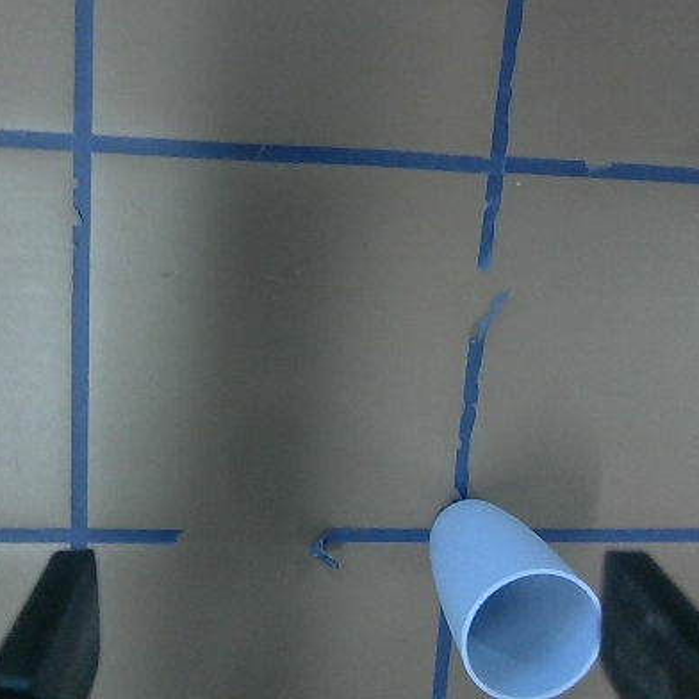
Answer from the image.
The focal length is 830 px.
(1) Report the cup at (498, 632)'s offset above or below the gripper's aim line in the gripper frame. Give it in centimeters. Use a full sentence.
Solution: In the eye-in-hand camera, the up/down gap between the gripper's aim and the cup at (498, 632) is 18.8 centimeters down.
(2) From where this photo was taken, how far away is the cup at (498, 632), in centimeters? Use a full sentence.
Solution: From where the picture was taken, the cup at (498, 632) is about 48.7 centimeters away.
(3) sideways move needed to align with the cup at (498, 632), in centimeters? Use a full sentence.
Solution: To line the gripper up with the cup at (498, 632), it needs to move 11.7 centimeters right.
